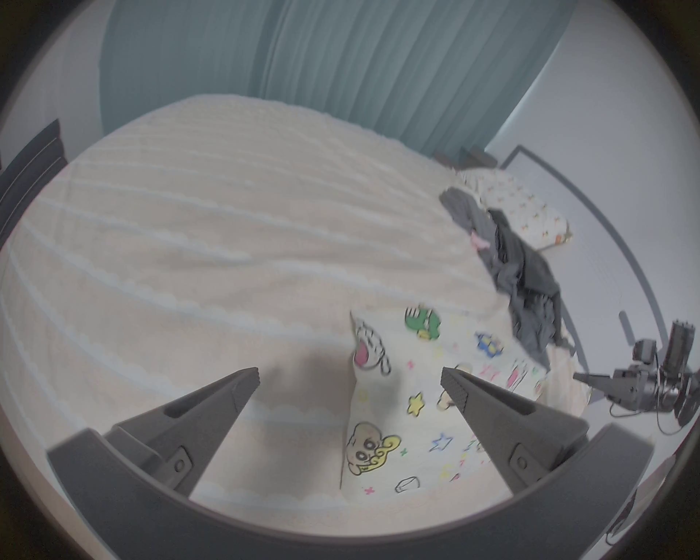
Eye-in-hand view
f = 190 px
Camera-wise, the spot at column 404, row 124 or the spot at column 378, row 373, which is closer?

The spot at column 378, row 373

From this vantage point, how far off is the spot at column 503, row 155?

99.9 cm

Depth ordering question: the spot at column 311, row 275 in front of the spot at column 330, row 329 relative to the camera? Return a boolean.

False

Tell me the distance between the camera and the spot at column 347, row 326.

19.9 cm

